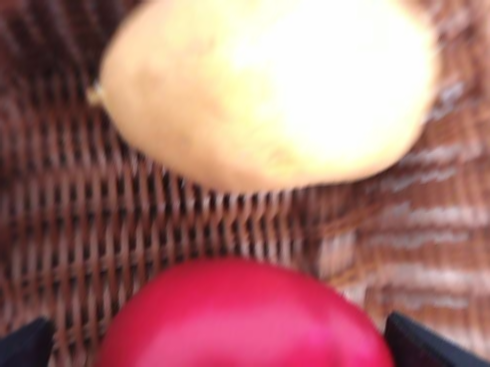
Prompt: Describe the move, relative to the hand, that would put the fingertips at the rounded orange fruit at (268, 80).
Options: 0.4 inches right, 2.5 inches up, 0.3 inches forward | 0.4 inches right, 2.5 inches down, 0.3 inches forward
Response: 0.4 inches right, 2.5 inches up, 0.3 inches forward

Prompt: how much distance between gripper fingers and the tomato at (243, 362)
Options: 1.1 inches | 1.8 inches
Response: 1.1 inches

